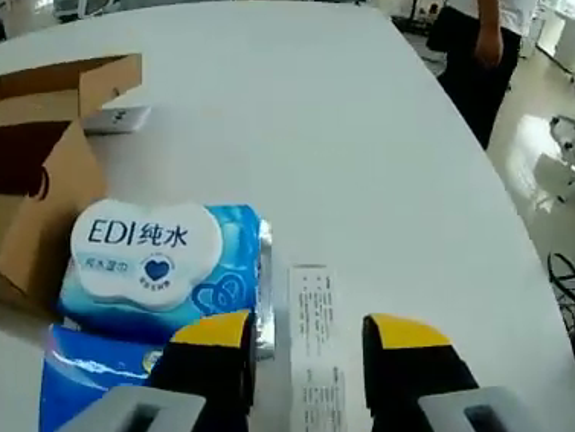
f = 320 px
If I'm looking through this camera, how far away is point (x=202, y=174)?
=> 33.2 cm
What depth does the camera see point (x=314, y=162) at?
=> 34.7 cm
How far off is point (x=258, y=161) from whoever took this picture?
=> 34.7 cm
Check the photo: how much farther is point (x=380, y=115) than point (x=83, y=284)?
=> 22.9 cm
